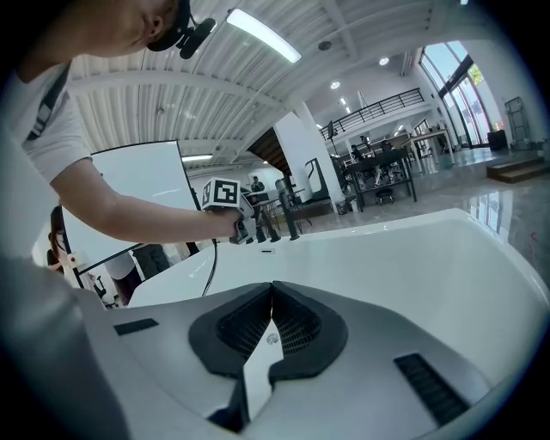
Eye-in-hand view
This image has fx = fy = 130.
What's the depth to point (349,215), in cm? 228.9 centimetres
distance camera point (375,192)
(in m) 2.127 metres
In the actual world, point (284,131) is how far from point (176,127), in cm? 268.4 centimetres
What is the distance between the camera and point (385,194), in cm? 190.4 centimetres
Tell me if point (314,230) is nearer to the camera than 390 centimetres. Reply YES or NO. YES
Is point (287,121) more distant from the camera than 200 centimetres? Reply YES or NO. YES
